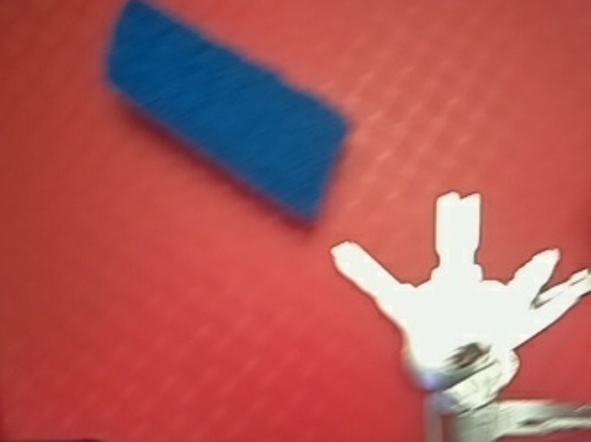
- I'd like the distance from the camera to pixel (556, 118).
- 16.9 centimeters
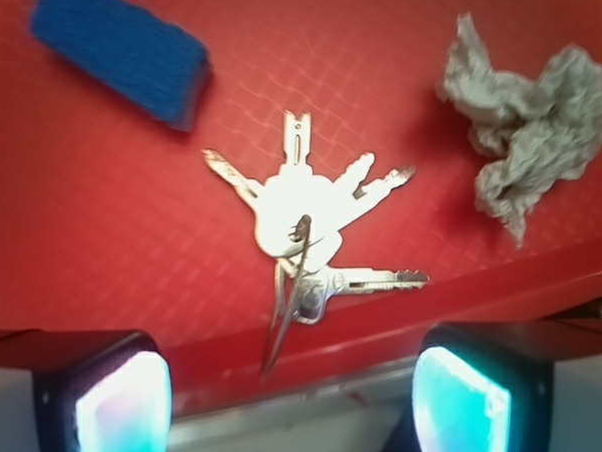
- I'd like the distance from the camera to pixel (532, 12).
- 13.8 centimeters
